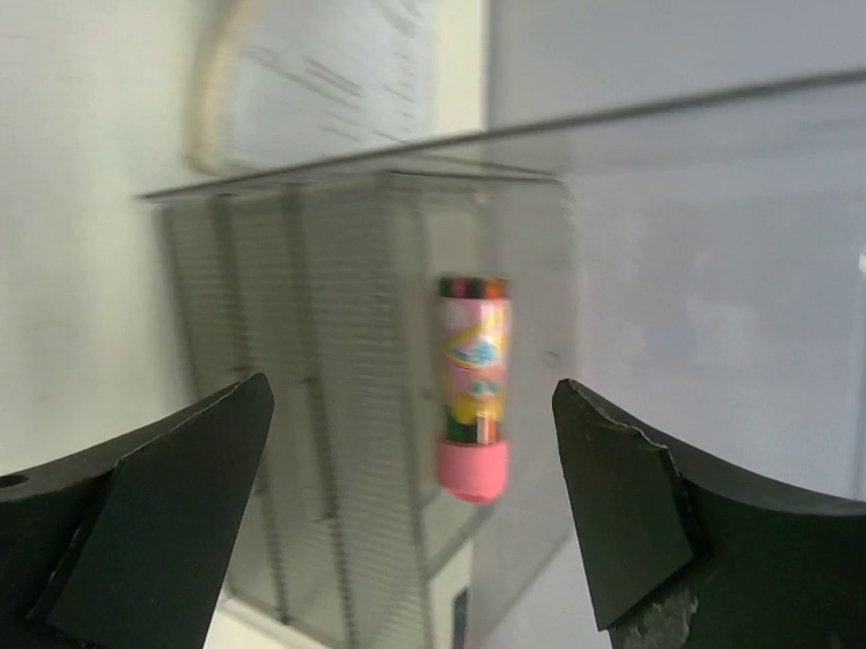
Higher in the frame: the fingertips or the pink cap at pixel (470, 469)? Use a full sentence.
In the frame, the fingertips appear higher than the pink cap at pixel (470, 469).
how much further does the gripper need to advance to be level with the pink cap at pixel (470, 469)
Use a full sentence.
Along where the gripper points, the separation between its tips and the pink cap at pixel (470, 469) is 3.1 centimetres.
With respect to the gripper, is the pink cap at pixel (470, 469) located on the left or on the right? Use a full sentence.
Compared with the jaws, the pink cap at pixel (470, 469) is off to the right.
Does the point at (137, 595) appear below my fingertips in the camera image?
Yes.
